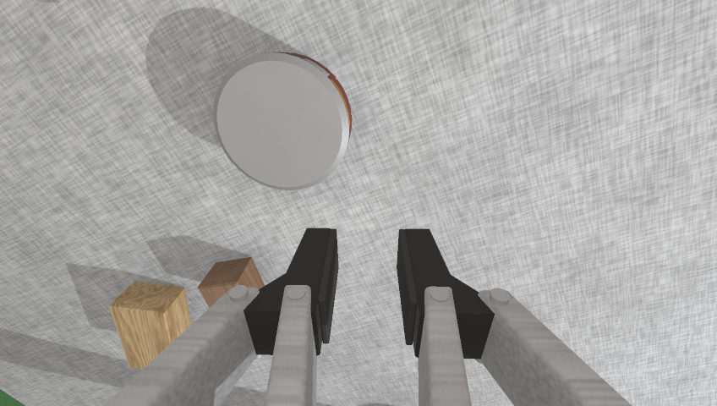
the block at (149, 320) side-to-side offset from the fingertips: Left: 0.19 m.
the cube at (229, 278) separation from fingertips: 0.18 m.
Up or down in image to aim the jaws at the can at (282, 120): Up.
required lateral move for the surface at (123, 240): Left.
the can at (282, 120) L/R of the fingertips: Left.
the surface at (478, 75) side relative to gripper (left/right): Right.
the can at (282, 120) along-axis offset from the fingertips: 0.09 m.
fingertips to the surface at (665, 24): Right: 0.18 m, up: 0.07 m and forward: 0.13 m.
